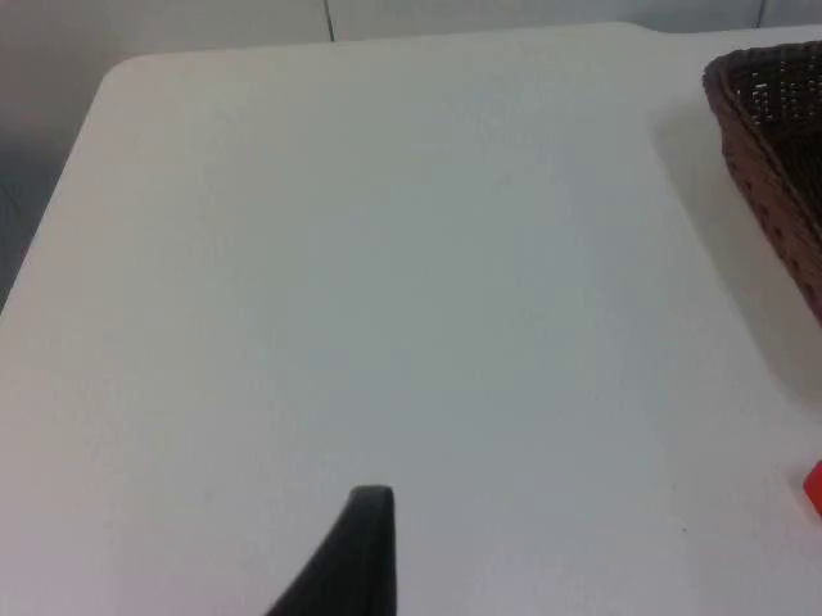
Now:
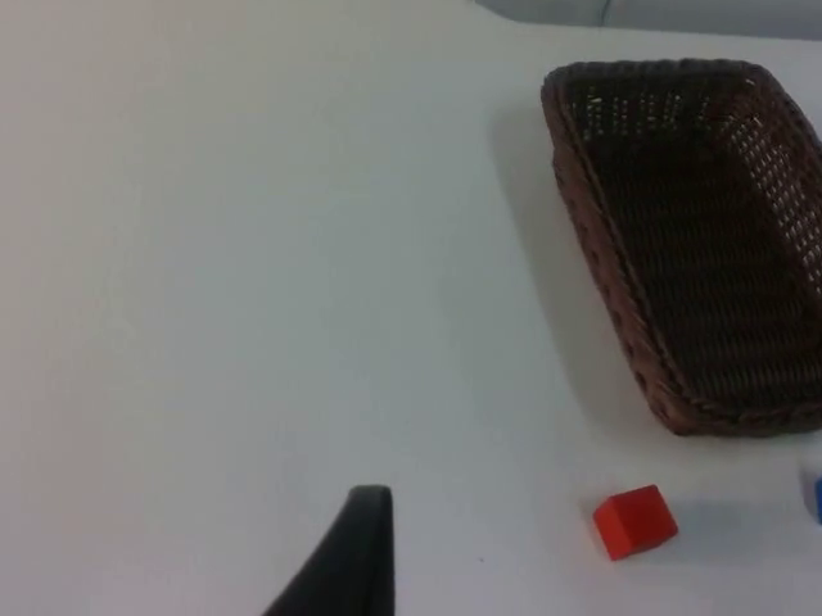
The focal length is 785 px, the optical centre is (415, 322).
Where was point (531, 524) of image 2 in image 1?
[733, 494]
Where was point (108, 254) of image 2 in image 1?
[303, 267]
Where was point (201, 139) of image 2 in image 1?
[377, 165]
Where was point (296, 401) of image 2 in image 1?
[479, 383]
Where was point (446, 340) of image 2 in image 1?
[624, 322]
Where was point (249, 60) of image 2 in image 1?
[416, 96]
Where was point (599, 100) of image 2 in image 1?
[764, 85]
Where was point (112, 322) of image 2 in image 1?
[310, 323]
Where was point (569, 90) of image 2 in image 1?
[732, 76]
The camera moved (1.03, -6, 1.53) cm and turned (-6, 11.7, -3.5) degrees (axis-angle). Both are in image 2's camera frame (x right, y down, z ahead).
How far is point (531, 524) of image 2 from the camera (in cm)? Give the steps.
In image 1: (733, 494)
Lens distortion: small
Without the rotation = (733, 494) rotated by (6, -11.7, 3.5) degrees = (547, 415)
Disparity in y = 415 - 524 = -109 px
Pixels from centre = 415 - 322 = 93 px
Depth = (focal length · move down - pixels from centre · move ahead) / disparity = (785 · (-6) - 93 · 1.53) / (-109) = (-4710 - 142.29) / (-109) = -4852.29 / (-109) = 44.5 cm
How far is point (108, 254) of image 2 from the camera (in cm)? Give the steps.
In image 1: (303, 267)
Lens distortion: small
Without the rotation = (303, 267) rotated by (6, -11.7, 3.5) degrees = (136, 166)
Disparity in y = 166 - 254 = -88 px
Pixels from centre = 166 - 322 = -156 px
Depth = (focal length · move down - pixels from centre · move ahead) / disparity = (785 · (-6) - (-156) · 1.53) / (-88) = (-4710 - (-238.68)) / (-88) = -4471.32 / (-88) = 50.8 cm
